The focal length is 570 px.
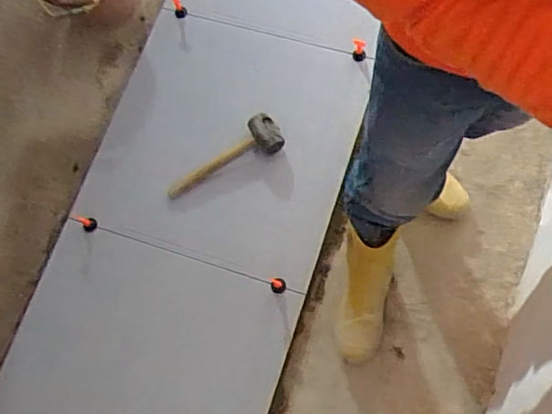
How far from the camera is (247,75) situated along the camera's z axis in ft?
4.61

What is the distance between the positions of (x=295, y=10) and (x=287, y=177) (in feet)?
1.39

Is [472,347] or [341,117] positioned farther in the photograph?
[341,117]

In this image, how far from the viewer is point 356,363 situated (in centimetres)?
121.7

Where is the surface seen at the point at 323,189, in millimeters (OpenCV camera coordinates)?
(111, -41, 1341)

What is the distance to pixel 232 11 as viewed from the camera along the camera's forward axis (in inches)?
57.19

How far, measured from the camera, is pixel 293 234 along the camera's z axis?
132.3cm

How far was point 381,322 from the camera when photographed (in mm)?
1218

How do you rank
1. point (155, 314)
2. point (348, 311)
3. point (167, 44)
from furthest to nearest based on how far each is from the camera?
point (167, 44) > point (155, 314) > point (348, 311)

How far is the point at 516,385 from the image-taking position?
1028mm

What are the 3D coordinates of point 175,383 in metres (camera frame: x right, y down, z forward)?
(-0.218, 0.384, 1.268)

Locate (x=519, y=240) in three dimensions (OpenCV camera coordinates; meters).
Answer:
(0.540, 0.075, 1.264)

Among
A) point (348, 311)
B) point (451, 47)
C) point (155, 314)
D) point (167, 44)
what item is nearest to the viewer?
point (451, 47)

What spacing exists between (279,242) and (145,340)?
36.5cm

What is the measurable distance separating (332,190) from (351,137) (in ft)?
0.47

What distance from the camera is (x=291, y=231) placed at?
133.0 centimetres

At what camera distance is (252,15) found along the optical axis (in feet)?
4.70

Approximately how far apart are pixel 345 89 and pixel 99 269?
0.71 meters

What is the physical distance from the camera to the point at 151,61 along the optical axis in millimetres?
1521

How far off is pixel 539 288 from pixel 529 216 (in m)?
0.25

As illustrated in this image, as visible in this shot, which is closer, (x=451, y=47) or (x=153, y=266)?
(x=451, y=47)

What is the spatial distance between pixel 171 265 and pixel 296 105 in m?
0.49

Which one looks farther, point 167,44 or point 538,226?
point 167,44
